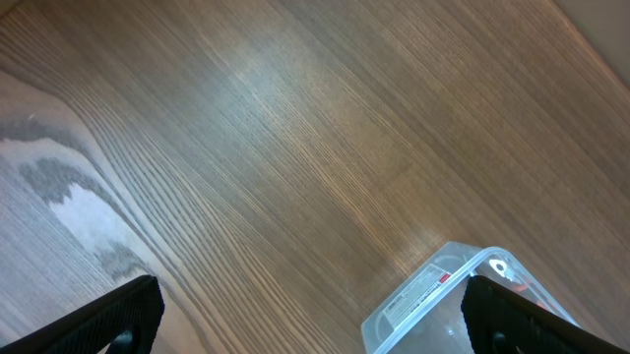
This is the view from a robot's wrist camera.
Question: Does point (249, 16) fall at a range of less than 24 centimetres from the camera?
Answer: No.

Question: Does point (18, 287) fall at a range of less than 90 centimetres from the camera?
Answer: Yes.

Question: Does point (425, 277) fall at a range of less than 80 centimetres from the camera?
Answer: Yes.

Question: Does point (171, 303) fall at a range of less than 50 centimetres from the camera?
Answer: Yes.

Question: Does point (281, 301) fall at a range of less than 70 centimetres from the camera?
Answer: Yes.

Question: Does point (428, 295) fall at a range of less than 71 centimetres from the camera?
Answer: Yes.

